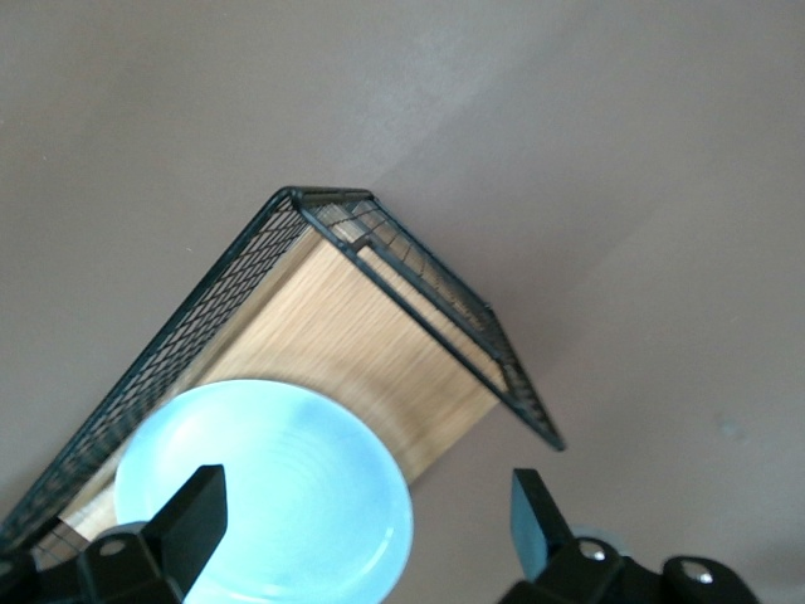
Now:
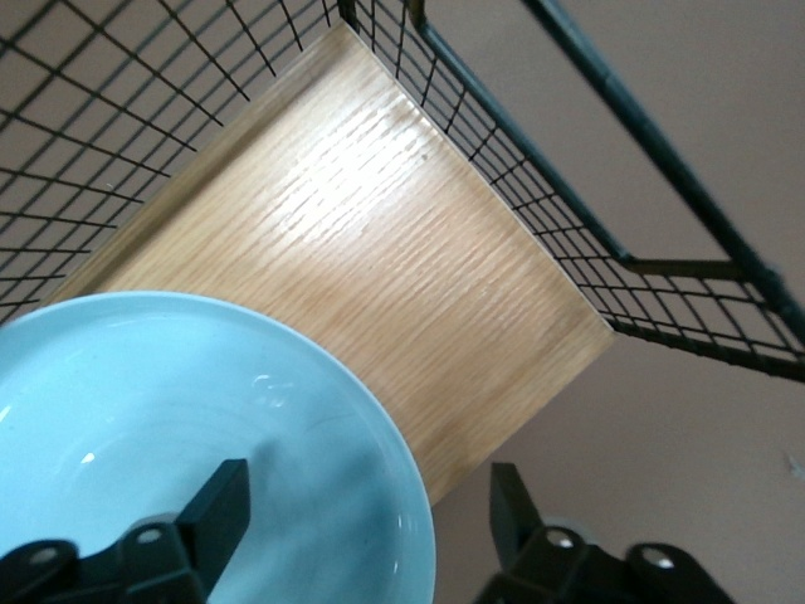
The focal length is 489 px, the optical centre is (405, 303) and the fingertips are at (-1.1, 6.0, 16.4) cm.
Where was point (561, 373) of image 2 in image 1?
[481, 408]
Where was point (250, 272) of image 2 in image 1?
[294, 355]
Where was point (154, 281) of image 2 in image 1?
[239, 363]
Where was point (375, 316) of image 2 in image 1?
[368, 376]
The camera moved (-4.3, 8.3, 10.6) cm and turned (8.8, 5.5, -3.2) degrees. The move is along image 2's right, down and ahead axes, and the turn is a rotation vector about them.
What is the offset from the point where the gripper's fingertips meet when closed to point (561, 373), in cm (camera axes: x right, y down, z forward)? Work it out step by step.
Match in image 1: (481, 408)
Lens distortion: small
Corrected for the turn = (481, 408) rotated by (-8.8, -5.5, 3.2) degrees = (428, 491)
Disparity in x = 428 - 561 = -133 px
Pixels from centre = 428 - 405 = 23 px
Depth = (focal length * move right - pixels from centre * move ahead) / disparity = (489 * (-4.3) - 23 * 10.6) / (-133) = (-2102.7 - 243.8) / (-133) = -2346.5 / (-133) = 17.6 cm
Right of the camera = (x - centre x) * depth / focal length = (561 - 405) * 17.6 / 489 = 5.6 cm
Down from the camera = (y - centre y) * depth / focal length = (373 - 303) * 17.6 / 489 = 2.5 cm
From the fingertips = (right, down, depth) - fingertips = (5.6, 2.5, 17.6) - (-1.1, 6.0, 16.4) = (6.7, -3.5, 1.2) cm
Would closing now pinch that exact spot? no
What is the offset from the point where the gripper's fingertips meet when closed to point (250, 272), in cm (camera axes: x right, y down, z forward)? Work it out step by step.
Match in image 1: (294, 355)
Lens distortion: small
Corrected for the turn = (294, 355) rotated by (-8.8, -5.5, 3.2) degrees = (234, 427)
Disparity in y = 427 - 272 = 155 px
Pixels from centre = 427 - 303 = 124 px
Depth = (focal length * move down - pixels from centre * move ahead) / disparity = (489 * 8.3 - 124 * 10.6) / 155 = (4058.7 - 1314.4) / 155 = 2744.3 / 155 = 17.7 cm
Right of the camera = (x - centre x) * depth / focal length = (250 - 405) * 17.7 / 489 = -5.6 cm
Down from the camera = (y - centre y) * depth / focal length = (272 - 303) * 17.7 / 489 = -1.1 cm
From the fingertips = (right, down, depth) - fingertips = (-5.6, -1.1, 17.7) - (-1.1, 6.0, 16.4) = (-4.5, -7.1, 1.3) cm
Would closing now pinch that exact spot? no
